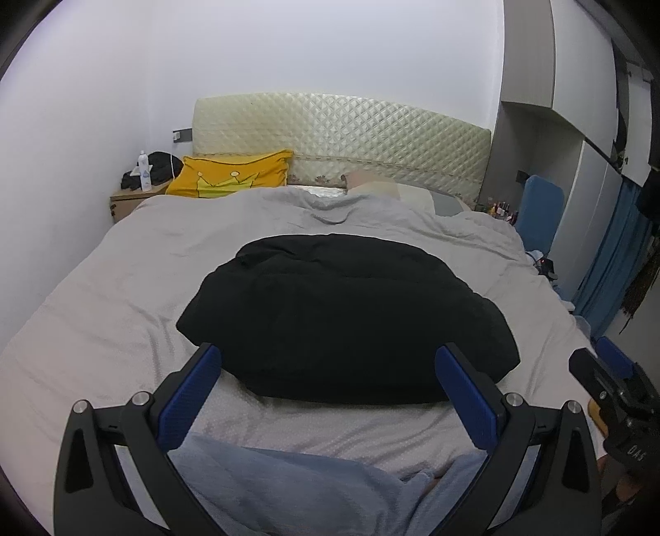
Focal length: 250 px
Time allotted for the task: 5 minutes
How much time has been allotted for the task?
The time allotted for the task is 5 minutes.

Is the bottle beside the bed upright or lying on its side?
Upright

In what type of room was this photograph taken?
The photograph was taken in a bedroom.

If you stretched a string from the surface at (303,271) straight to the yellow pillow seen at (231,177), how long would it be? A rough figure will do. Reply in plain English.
~97 centimetres

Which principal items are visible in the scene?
The scene contains a bed with a quilted headboard, a bulky black fabric item, a yellow pillow, a white bottle, a blue chair and tall cabinets.

